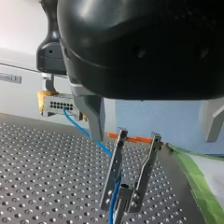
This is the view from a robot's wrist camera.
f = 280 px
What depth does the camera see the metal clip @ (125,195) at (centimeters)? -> 20.8
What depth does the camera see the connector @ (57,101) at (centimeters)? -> 33.7
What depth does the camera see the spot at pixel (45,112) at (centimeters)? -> 34.0
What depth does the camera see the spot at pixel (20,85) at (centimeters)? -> 109.3
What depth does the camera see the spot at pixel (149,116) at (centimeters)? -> 86.2
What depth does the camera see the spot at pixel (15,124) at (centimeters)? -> 60.8
